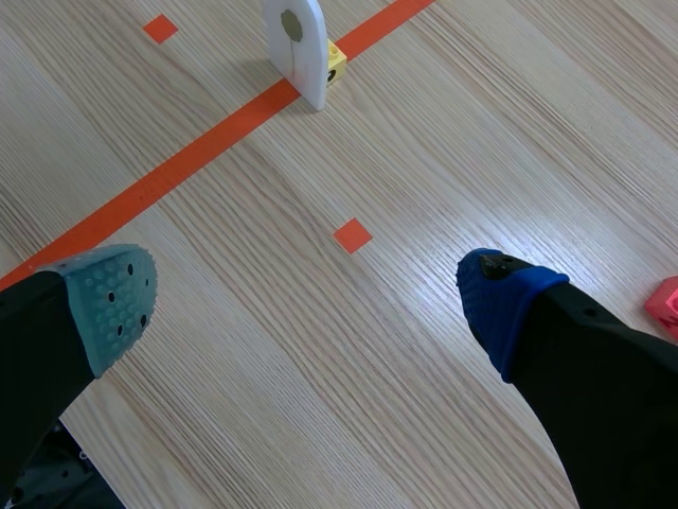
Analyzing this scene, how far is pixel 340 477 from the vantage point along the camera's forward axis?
0.24 metres

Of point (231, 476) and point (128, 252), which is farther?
point (231, 476)

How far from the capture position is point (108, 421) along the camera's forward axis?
0.24 meters

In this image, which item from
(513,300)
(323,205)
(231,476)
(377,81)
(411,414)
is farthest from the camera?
(377,81)

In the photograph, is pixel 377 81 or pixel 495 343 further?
pixel 377 81

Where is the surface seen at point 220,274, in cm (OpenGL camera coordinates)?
(-8.0, -1.4, -26.7)

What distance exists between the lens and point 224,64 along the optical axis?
0.31m

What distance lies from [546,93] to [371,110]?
146 mm

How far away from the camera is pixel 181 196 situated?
0.28 m

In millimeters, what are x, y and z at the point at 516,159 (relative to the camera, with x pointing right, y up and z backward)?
(129, 70, -313)

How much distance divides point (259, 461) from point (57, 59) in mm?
308

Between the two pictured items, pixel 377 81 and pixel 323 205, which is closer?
pixel 323 205

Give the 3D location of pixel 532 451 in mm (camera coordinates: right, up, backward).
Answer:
(118, -126, -260)

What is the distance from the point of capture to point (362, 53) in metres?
0.32

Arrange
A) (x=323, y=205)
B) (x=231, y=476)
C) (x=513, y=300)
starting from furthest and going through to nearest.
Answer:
1. (x=323, y=205)
2. (x=231, y=476)
3. (x=513, y=300)

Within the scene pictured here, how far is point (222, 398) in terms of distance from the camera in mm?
248

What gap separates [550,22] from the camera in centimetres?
35.3

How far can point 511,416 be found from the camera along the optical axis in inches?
10.39

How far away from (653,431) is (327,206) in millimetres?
240

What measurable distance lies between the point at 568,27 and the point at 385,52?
0.17 metres

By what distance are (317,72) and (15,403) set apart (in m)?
0.25

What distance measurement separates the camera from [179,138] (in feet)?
0.94

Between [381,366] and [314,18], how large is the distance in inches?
8.36
